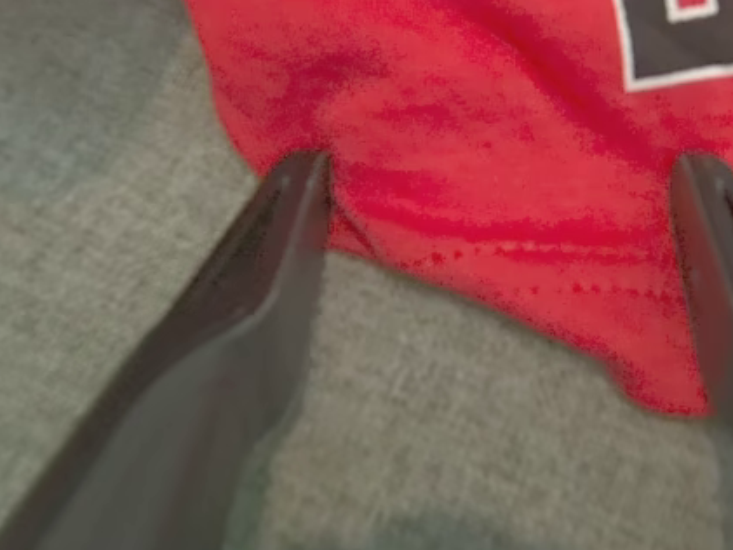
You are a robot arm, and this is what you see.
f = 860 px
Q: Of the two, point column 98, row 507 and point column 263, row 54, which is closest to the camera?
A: point column 98, row 507
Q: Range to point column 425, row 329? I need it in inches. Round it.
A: 4
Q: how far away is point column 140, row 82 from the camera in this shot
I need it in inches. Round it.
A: 4
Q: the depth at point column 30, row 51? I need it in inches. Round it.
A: 4
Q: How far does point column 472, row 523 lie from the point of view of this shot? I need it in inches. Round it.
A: 3
